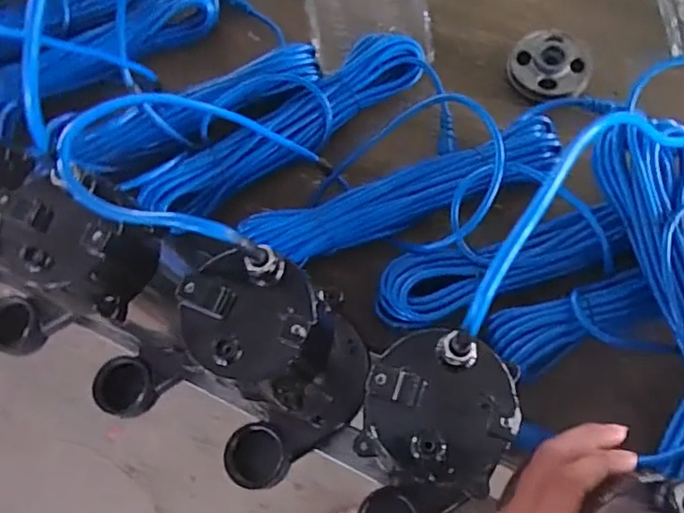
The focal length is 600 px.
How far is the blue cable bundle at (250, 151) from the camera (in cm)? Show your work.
Edge pixels: (160, 211), (418, 43)
True span ~ 33.3 cm
Span in the image = sqrt((418 - 160)**2 + (211 - 43)**2) = 308 px
Distance = focal length * true span / span in the image = 600 * 33.3 / 308 = 64.9 cm
